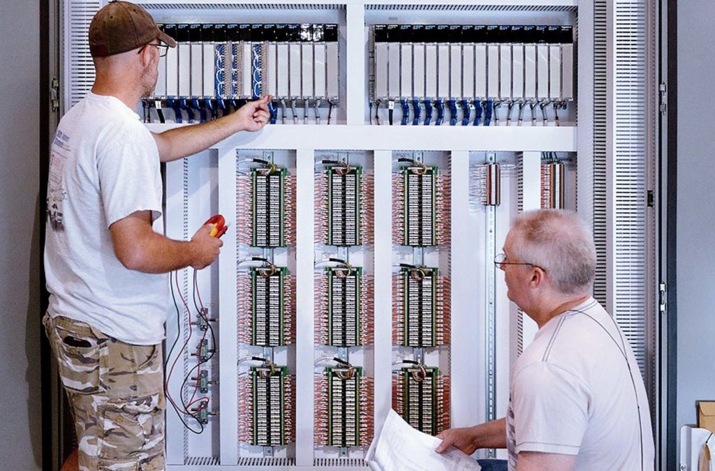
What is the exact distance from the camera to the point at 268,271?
235cm

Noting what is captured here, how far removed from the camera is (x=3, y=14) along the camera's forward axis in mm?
2023

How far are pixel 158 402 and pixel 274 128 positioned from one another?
1077 millimetres

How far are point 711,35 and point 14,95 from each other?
2383 mm

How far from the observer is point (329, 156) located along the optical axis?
243 cm

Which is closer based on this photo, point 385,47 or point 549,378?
point 549,378

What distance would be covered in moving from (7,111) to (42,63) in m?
0.21

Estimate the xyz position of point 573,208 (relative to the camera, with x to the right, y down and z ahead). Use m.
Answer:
(0.86, -0.11, 2.39)

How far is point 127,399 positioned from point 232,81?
4.09 ft

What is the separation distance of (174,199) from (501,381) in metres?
1.46

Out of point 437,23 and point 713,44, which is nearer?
point 713,44

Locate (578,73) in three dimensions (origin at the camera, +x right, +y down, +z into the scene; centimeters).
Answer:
(83, -61, 225)

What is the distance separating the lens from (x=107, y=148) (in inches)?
59.1

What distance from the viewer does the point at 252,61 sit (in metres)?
2.27

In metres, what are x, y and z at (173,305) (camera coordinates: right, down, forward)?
(-0.71, 0.27, 2.33)

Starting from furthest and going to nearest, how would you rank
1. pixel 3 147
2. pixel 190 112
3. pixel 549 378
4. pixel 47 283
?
1. pixel 190 112
2. pixel 3 147
3. pixel 47 283
4. pixel 549 378

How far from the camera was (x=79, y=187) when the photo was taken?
60.3 inches

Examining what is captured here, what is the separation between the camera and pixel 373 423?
7.68 feet

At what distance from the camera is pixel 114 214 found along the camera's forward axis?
4.82 feet

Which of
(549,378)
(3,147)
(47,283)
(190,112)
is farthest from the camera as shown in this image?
(190,112)

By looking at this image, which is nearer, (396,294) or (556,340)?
(556,340)

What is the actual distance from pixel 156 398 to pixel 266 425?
80cm

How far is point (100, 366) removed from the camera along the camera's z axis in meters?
1.55
